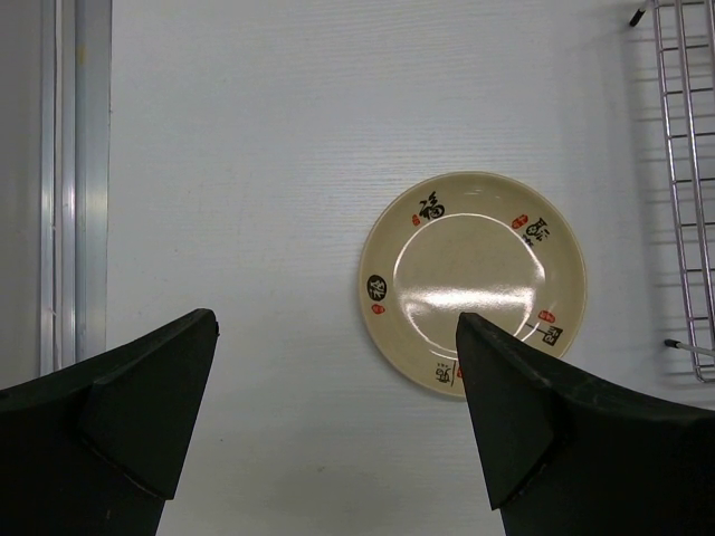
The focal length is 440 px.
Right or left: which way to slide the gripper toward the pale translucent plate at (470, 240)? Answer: right
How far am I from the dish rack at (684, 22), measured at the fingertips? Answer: 330 mm
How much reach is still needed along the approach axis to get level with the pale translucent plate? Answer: 129 mm
